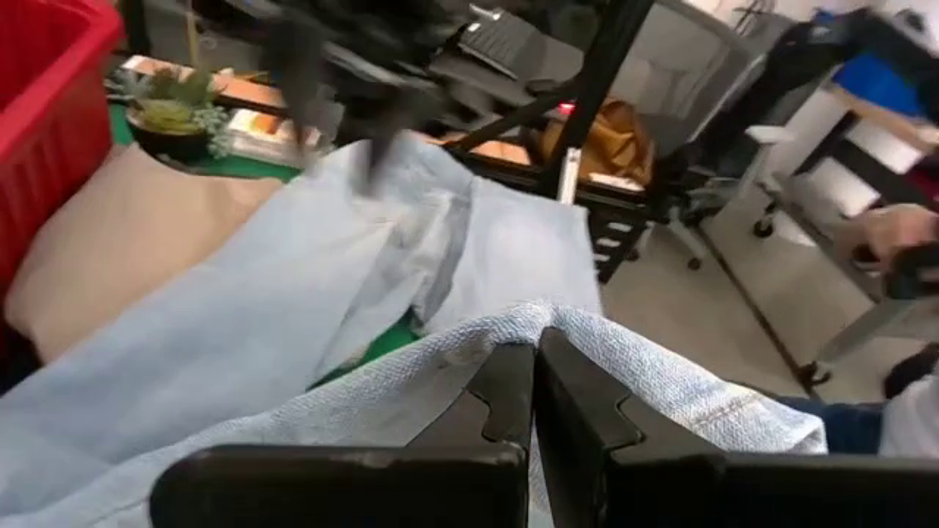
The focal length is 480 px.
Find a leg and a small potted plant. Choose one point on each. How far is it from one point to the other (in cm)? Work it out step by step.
Leg: at (853, 420), depth ≈ 80.1 cm
Small potted plant: at (178, 122), depth ≈ 62.0 cm
Offset across the image ≈ 113.1 cm
Depth offset = 80.1 - 62.0 = 18.1 cm
Straight-line distance = sqrt(offset across the image^2 + depth offset^2) = sqrt(113.1^2 + 18.1^2) = 114.5 cm
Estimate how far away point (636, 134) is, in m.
1.502
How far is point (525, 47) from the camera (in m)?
1.261
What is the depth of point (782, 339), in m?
2.359
